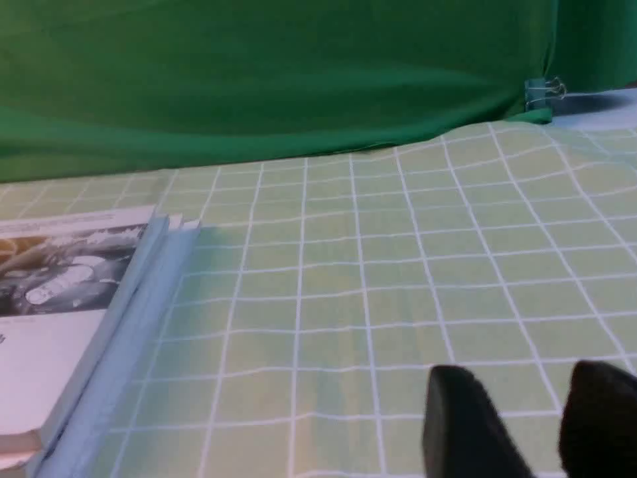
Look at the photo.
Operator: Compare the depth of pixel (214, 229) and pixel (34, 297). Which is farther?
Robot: pixel (214, 229)
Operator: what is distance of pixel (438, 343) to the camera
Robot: 34.3 cm
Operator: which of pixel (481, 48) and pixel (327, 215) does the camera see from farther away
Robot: pixel (481, 48)
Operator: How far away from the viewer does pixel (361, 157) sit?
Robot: 56.6 cm
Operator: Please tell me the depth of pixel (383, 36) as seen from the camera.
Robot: 56.1 cm
